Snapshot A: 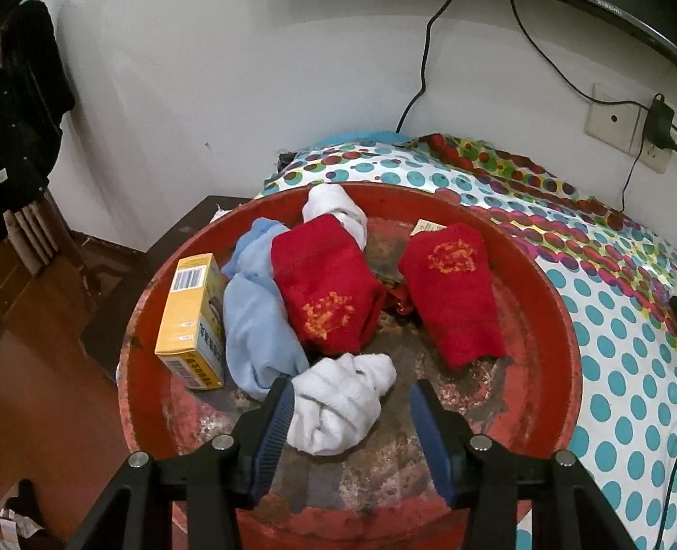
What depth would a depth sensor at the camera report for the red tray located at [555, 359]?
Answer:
The distance between the lens and the red tray located at [555, 359] is 6.2in.
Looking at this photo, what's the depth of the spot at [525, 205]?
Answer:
In camera coordinates, the spot at [525, 205] has a depth of 13.2in.
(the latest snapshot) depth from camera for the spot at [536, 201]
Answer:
The depth at the spot at [536, 201] is 13.5in.
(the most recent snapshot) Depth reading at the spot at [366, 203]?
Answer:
The distance between the lens and the spot at [366, 203] is 12.0in.
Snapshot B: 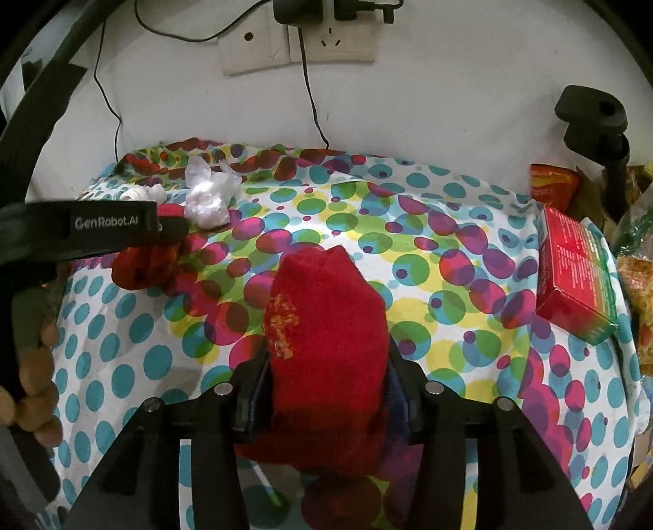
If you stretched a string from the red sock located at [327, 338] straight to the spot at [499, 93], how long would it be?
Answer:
In the real scene, the red sock located at [327, 338] and the spot at [499, 93] are separated by 10.6in, point to point.
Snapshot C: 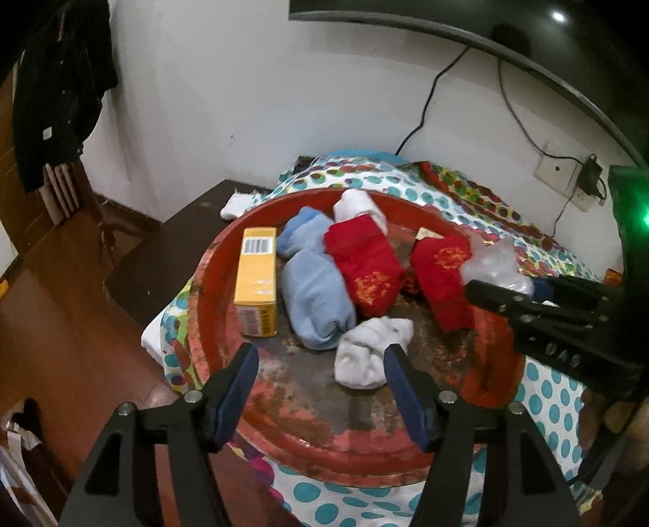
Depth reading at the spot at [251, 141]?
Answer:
The estimated depth of the spot at [251, 141] from the camera is 22.8in.
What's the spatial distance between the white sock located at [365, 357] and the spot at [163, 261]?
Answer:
The spot at [163, 261] lies at a distance from the white sock located at [365, 357] of about 18.8in.
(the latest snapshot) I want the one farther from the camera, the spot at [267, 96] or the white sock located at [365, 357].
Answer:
Between the white sock located at [365, 357] and the spot at [267, 96], the one that lies farther from the camera is the spot at [267, 96].
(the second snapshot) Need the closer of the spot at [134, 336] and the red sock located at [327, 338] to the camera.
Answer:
Between the spot at [134, 336] and the red sock located at [327, 338], the lens is nearest to the red sock located at [327, 338].
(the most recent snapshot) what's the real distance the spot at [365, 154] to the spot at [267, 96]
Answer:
The spot at [267, 96] lies at a distance from the spot at [365, 154] of about 11.3in.
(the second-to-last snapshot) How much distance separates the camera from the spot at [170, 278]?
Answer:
The spot at [170, 278] lies at roughly 6.6in from the camera.
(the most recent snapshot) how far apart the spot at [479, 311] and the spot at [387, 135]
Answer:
Measured point to point, the spot at [479, 311] and the spot at [387, 135] are 15.2in apart.
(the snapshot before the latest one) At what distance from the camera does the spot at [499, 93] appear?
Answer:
Seen from the camera, the spot at [499, 93] lies at a depth of 6.2in.
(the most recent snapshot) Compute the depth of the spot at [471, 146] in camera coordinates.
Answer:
In camera coordinates, the spot at [471, 146] has a depth of 14.4in.
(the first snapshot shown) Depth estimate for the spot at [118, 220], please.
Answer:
The spot at [118, 220] appears at a camera distance of 43.7in.
